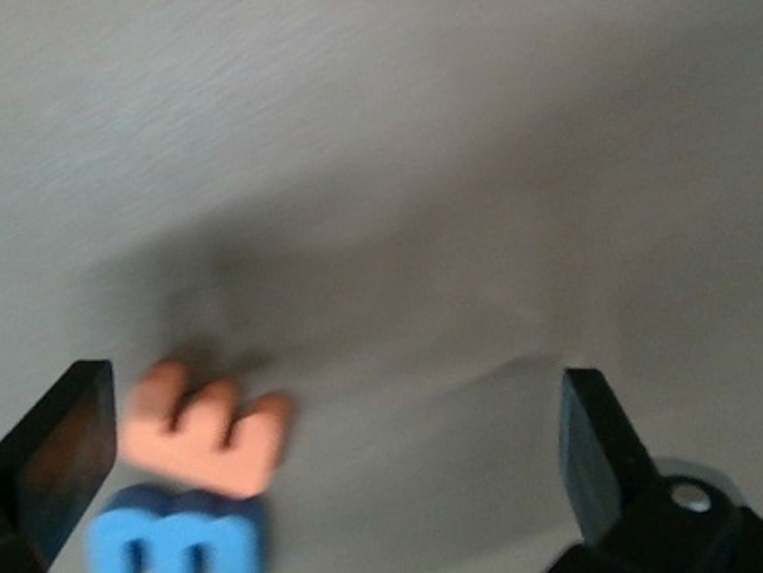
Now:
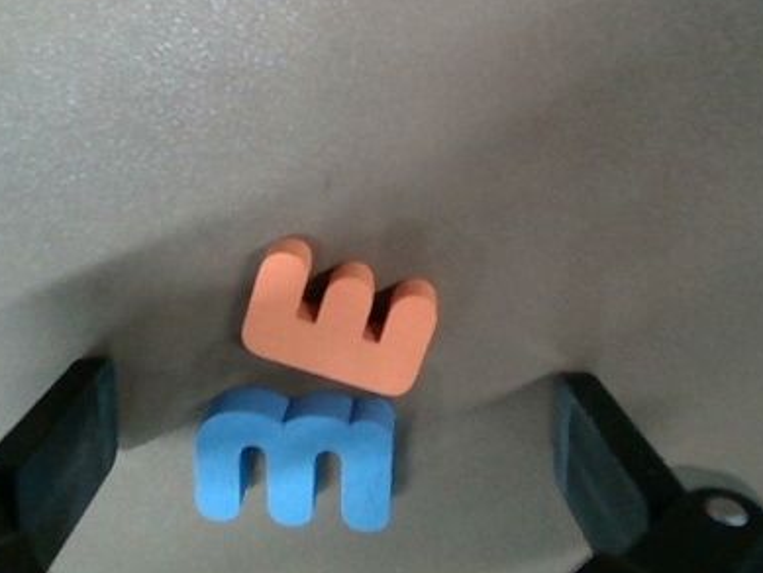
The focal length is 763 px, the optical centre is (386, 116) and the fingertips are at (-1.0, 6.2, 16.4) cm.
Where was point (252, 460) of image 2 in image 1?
[139, 550]
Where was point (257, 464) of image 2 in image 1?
[144, 553]
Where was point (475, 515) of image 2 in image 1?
out of view
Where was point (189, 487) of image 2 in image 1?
[92, 572]
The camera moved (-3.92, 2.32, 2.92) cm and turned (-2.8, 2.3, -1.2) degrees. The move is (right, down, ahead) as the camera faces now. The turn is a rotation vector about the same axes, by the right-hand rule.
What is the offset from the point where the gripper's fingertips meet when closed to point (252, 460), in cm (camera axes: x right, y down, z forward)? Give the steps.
Same point in image 1: (139, 550)
Lens distortion: small
Corrected for the turn = (139, 550) rotated by (2.8, -2.3, 1.2) degrees = (103, 502)
Parallax in x = 103 − 252 = -149 px
Pixels from centre = 103 − 386 = -283 px
Depth = (focal length × move right − pixels from centre × move ahead) / parallax = (763 × (-3.92) − (-283) × 2.92) / (-149) = (-2990.96 − (-826.36)) / (-149) = -2164.6 / (-149) = 14.5 cm
Right of the camera = (x − centre x) × depth / focal length = (252 − 386) × 14.5 / 763 = -2.5 cm
Down from the camera = (y − centre y) × depth / focal length = (460 − 116) × 14.5 / 763 = 6.5 cm
From the fingertips = (right, down, depth) − fingertips = (-2.5, 6.5, 14.5) − (-1.0, 6.2, 16.4) = (-1.5, 0.3, -1.9) cm
If I closed now, would that point be between the fingertips? yes
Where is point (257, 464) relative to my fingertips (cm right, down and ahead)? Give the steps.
Same point in image 1: (144, 553)
Lens distortion: small
Corrected for the turn = (144, 553) rotated by (2.8, -2.3, 1.2) degrees = (108, 505)
Parallax in x = 108 − 257 = -149 px
Pixels from centre = 108 − 386 = -278 px
Depth = (focal length × move right − pixels from centre × move ahead) / parallax = (763 × (-3.92) − (-278) × 2.92) / (-149) = (-2990.96 − (-811.76)) / (-149) = -2179.2 / (-149) = 14.6 cm
Right of the camera = (x − centre x) × depth / focal length = (257 − 386) × 14.6 / 763 = -2.5 cm
Down from the camera = (y − centre y) × depth / focal length = (464 − 116) × 14.6 / 763 = 6.7 cm
From the fingertips = (right, down, depth) − fingertips = (-2.5, 6.7, 14.6) − (-1.0, 6.2, 16.4) = (-1.5, 0.5, -1.8) cm
If I closed now, would that point be between the fingertips? yes
